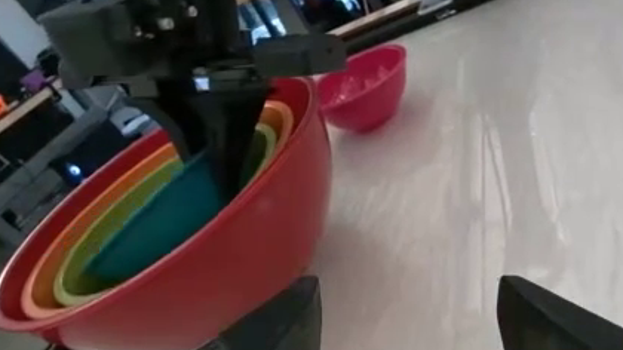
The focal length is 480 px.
1. Who's farther from the camera here, the spot at pixel [83, 126] or the spot at pixel [171, 208]?
The spot at pixel [83, 126].
2. Does the gap between the lens and the spot at pixel [79, 301] exceed 50 cm? Reply YES or NO.
NO.
3. How far from the camera would you say the spot at pixel [300, 2] is, in cm?
242.8 cm.
4. Estimate the distance from the camera to the spot at pixel [313, 154]. (Unit: cm)
30.5 cm.
5. How far into the scene is the spot at pixel [281, 337], counting from the camera, in cm?
7.5 cm.
6. Compute the depth of the spot at pixel [18, 223] in camera coordinates. (Unit: cm)
378.5 cm.
7. distance the spot at pixel [18, 223] and the spot at pixel [83, 126]
(Unit: cm)
86.9 cm.
